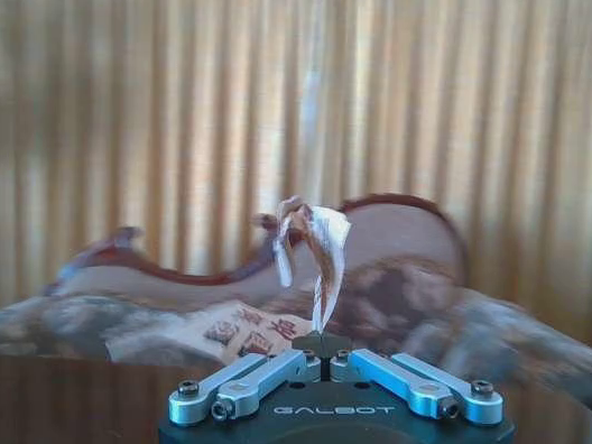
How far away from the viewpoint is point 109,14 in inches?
89.26

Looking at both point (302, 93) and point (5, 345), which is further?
point (302, 93)

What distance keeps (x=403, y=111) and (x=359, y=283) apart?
1.168 metres

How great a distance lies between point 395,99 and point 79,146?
5.466 feet

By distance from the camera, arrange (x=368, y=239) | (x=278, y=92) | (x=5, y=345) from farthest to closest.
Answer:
(x=278, y=92) → (x=368, y=239) → (x=5, y=345)

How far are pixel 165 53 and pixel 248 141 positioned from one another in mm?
615

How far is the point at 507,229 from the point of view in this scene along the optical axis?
2312 millimetres

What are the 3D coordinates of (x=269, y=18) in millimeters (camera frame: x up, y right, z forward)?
(1023, -132, 2248)

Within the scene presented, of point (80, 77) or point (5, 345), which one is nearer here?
point (5, 345)

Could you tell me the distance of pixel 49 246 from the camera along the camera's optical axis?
2.351 metres

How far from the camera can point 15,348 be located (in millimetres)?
1351

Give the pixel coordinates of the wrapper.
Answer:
[316, 249]

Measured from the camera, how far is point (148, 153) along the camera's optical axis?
90.58 inches

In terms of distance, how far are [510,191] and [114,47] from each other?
2.185 meters

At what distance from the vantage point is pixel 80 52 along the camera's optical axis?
7.478 feet

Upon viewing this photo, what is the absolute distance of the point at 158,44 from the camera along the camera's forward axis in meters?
2.271

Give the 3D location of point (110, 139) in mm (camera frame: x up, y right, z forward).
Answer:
(429, -967, 2306)

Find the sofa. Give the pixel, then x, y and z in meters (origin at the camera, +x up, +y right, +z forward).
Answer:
[281, 296], at (-0.266, -0.049, 1.553)

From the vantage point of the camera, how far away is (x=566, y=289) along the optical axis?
2306 millimetres
